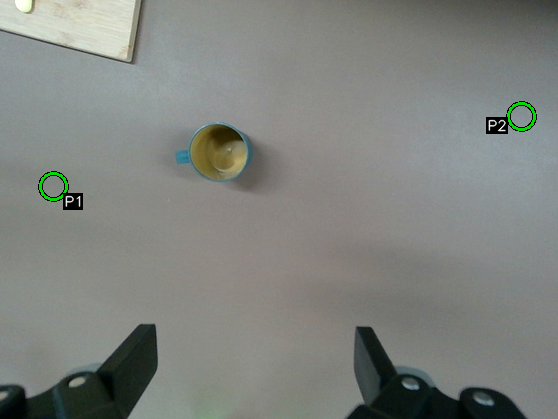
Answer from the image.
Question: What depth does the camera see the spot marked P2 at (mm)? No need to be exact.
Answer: It's roughly 541 mm from the lens.

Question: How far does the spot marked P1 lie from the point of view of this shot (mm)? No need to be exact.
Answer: It's 575 mm away.

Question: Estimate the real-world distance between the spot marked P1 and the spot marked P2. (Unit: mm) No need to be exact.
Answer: My estimate is 789 mm.

